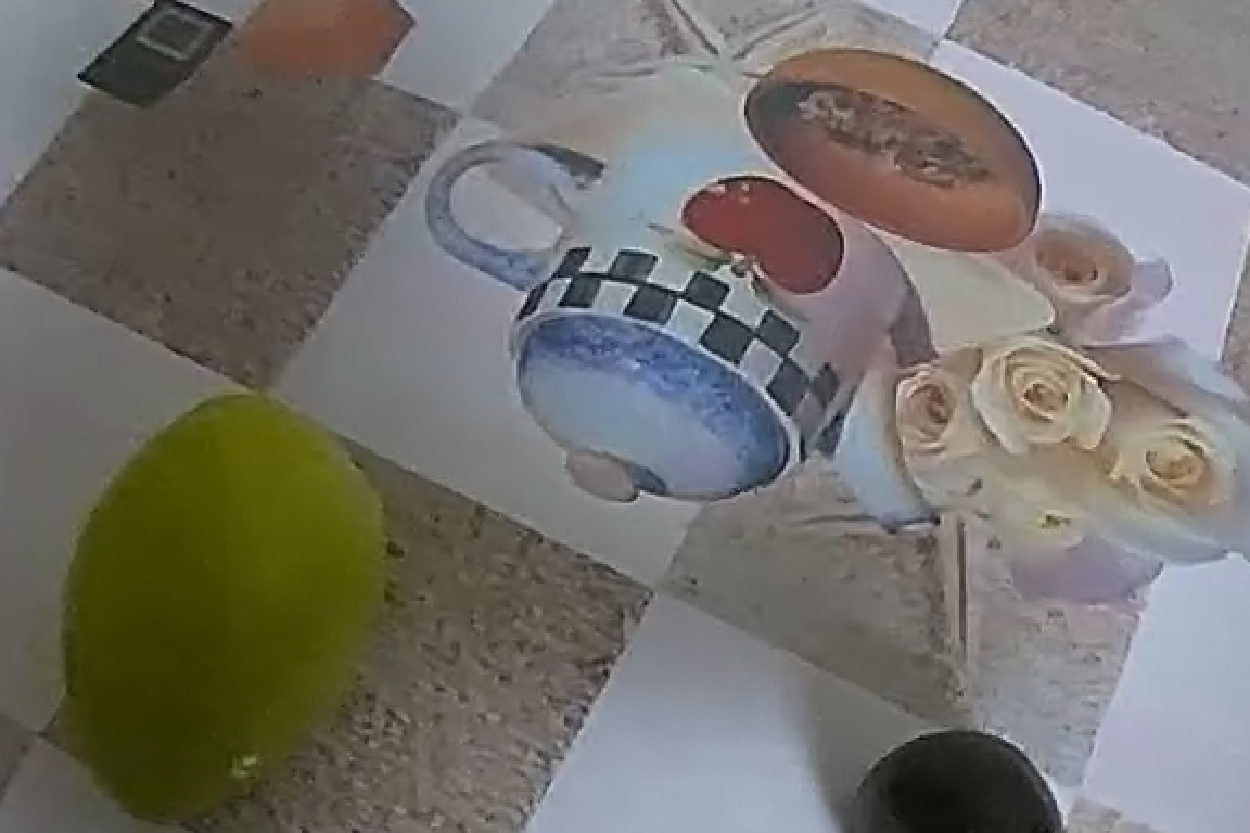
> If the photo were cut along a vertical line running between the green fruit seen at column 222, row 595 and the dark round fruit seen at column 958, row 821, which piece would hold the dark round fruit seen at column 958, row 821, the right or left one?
right
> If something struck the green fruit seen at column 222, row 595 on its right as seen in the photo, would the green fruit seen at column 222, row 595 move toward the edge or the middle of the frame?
the edge
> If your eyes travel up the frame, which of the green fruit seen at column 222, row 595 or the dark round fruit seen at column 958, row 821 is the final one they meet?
the green fruit
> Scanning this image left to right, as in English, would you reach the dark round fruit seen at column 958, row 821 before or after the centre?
after
